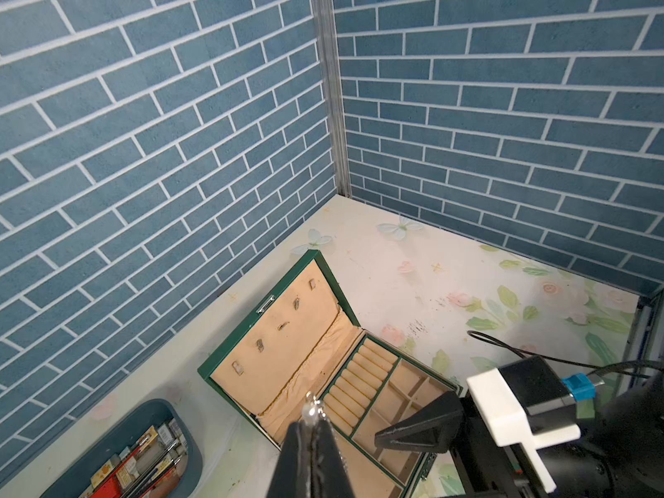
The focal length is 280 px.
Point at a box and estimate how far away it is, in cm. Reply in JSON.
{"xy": [299, 348], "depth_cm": 43.9}
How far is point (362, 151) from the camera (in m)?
0.794
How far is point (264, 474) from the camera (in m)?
0.438
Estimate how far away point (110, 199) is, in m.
0.479
